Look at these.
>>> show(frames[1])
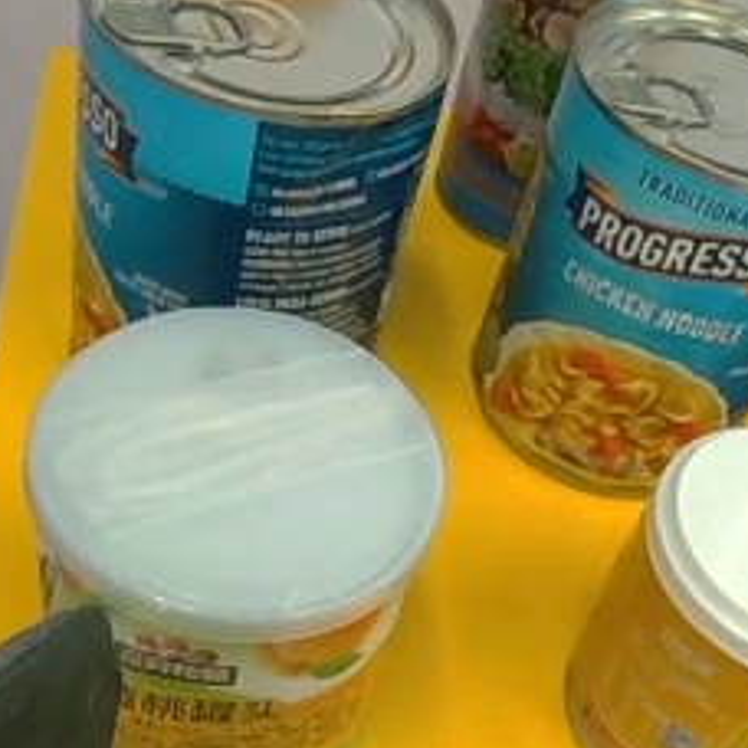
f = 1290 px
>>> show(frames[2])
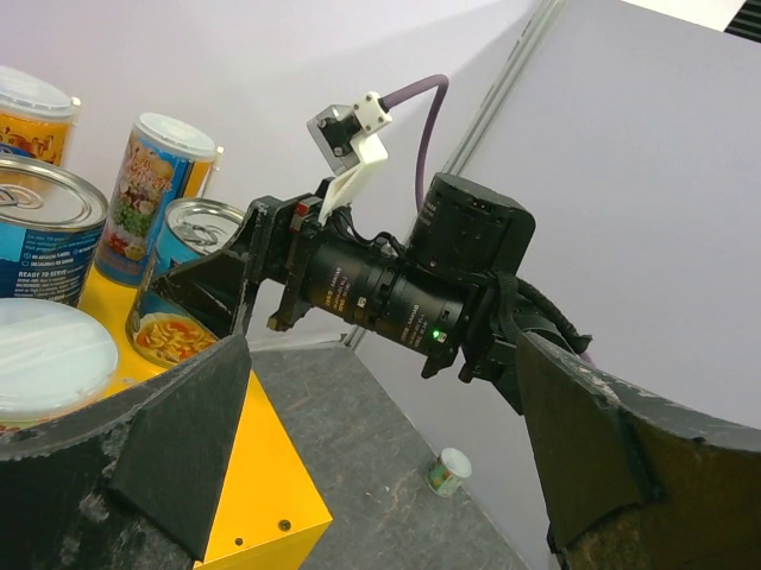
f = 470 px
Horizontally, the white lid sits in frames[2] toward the left.
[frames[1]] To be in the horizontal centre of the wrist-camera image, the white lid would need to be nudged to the right.
